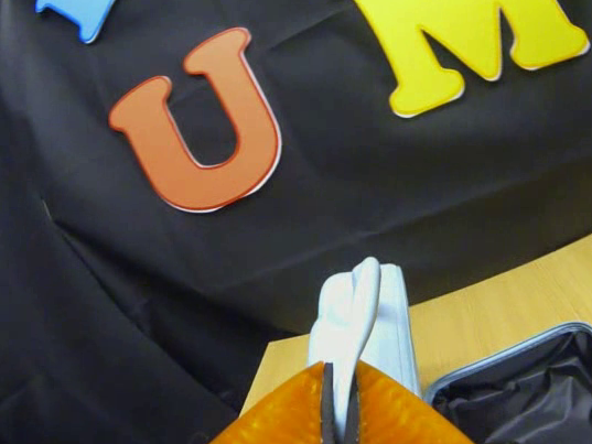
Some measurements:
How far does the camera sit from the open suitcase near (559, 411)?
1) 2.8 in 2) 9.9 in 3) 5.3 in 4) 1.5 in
2
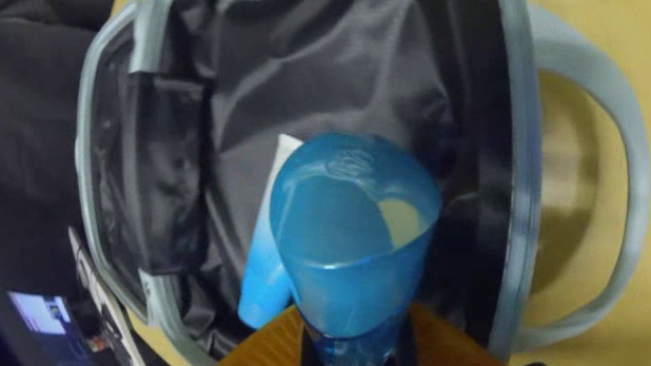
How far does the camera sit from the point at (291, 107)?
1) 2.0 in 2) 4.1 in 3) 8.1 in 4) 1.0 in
3
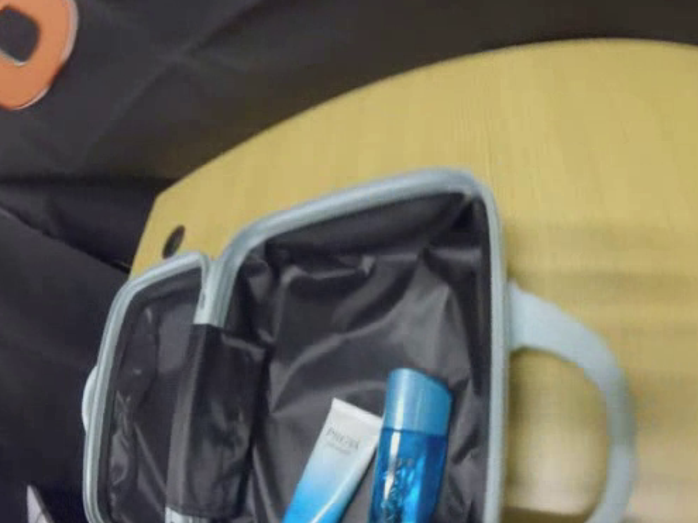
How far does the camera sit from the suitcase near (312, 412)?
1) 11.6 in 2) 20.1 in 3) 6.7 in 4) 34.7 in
1
